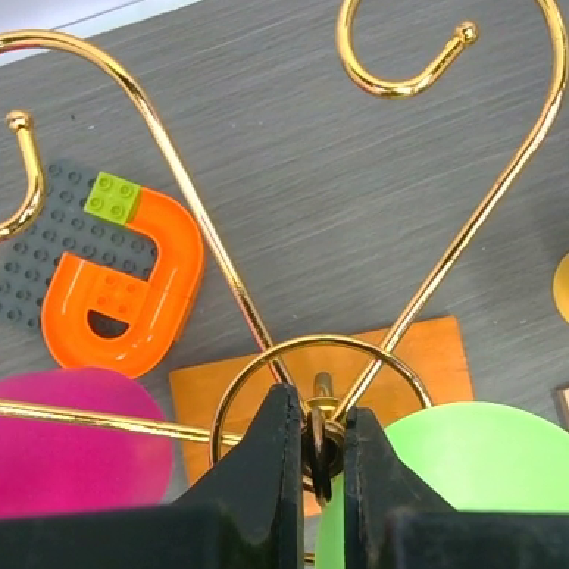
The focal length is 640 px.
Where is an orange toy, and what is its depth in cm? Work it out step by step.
Pixel: (113, 313)
Endpoints: (62, 256), (187, 314)
Span in pixels = √((187 - 62)² + (314 - 256)²) = 138 px
Real span ≈ 10.1 cm
Depth = focal length · real span / span in pixels = 640 · 10.1 / 138 = 46.8 cm
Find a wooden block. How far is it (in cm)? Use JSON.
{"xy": [430, 349], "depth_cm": 46.6}
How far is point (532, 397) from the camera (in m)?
0.485
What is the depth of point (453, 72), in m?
0.510
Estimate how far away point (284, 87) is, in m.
0.504
